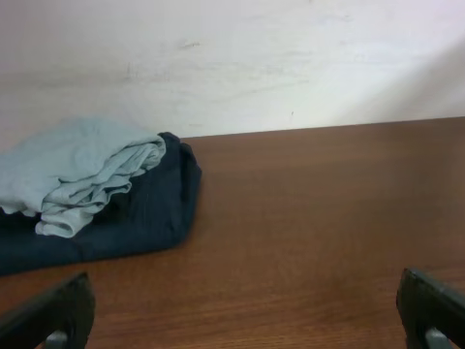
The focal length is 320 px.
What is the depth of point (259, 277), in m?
0.311
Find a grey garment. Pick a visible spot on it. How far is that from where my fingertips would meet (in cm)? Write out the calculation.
Where the fingertips would meet: pixel (244, 286), depth ≈ 9.5 cm
Grey garment: pixel (56, 177), depth ≈ 32.0 cm
Ahead = object depth − fingertip depth = 32.0 − 9.5 = 22.5 cm
Right of the fingertips ≈ -19.5 cm
Down from the fingertips ≈ -3.1 cm
Total distance = √(ahead² + right² + down²) = √(22.5² + (-19.5)² + (-3.1)²) = 29.9 cm
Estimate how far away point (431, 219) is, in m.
0.373
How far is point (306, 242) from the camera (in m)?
0.350
